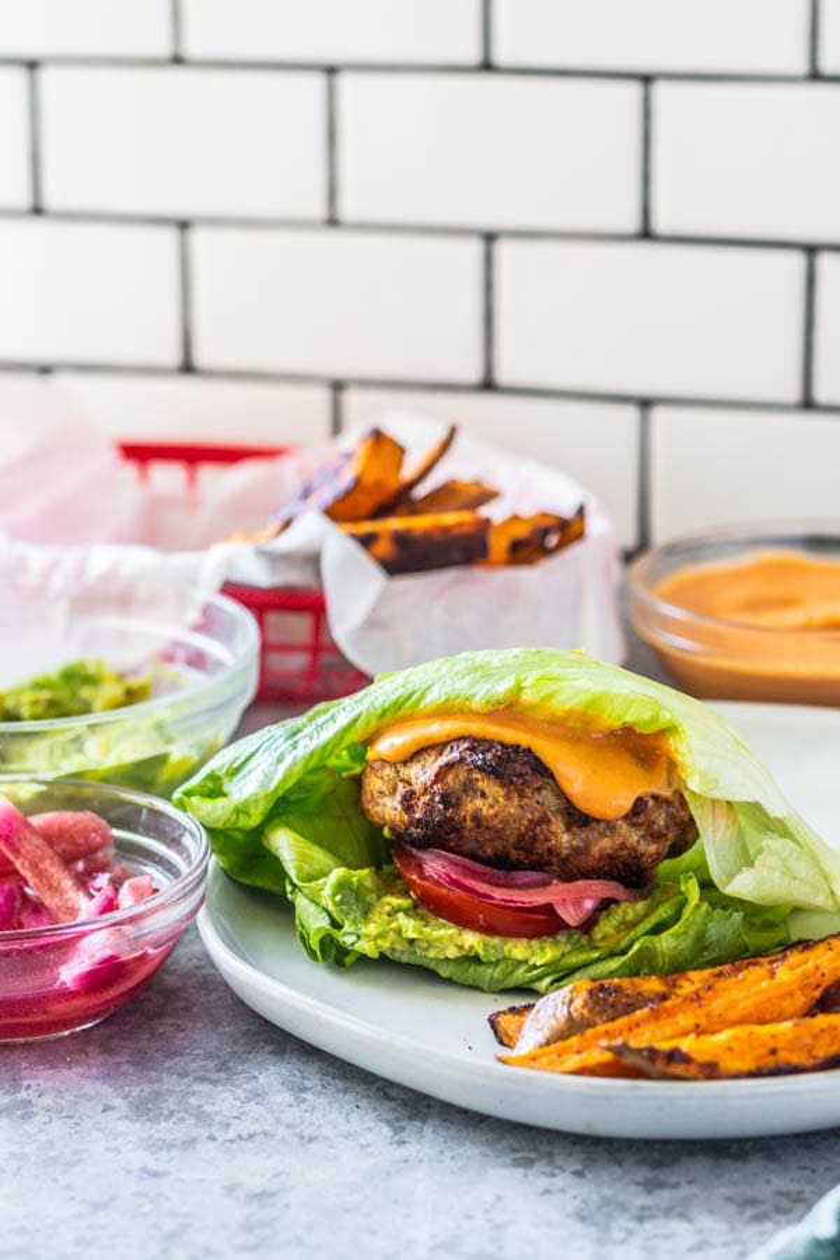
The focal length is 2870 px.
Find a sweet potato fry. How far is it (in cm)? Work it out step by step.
Position in the image: (597, 1005)
Edge pixels: (493, 1028), (837, 986)
Size in pixels = √((837 - 493)² + (1028 - 986)²) = 347 px
Real size ≈ 9.4 cm
Depth = focal length × real size / size in pixels = 2870 × 9.4 / 347 = 77.7 cm
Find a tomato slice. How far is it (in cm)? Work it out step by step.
Position in the image: (473, 905)
Edge pixels: (396, 867), (555, 934)
Size in pixels = √((555 - 396)² + (934 - 867)²) = 173 px
Real size ≈ 5.0 cm
Depth = focal length × real size / size in pixels = 2870 × 5.0 / 173 = 82.9 cm
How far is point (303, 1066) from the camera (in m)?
0.813
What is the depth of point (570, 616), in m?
1.079
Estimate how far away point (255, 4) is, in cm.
122.5
